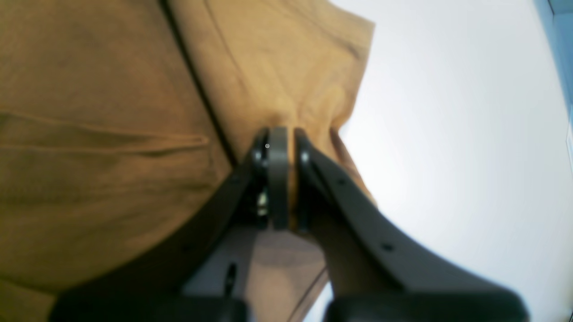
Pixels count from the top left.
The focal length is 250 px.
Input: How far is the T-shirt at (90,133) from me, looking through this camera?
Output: ~9.6 cm.
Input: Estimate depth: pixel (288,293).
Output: ~14.1 cm.
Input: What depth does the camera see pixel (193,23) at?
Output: ~10.9 cm.
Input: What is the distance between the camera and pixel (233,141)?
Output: ~12.3 cm.
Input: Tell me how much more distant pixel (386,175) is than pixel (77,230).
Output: ~8.7 cm.
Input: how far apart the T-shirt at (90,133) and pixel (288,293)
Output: ~12.5 cm.
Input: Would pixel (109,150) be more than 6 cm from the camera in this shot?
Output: Yes.
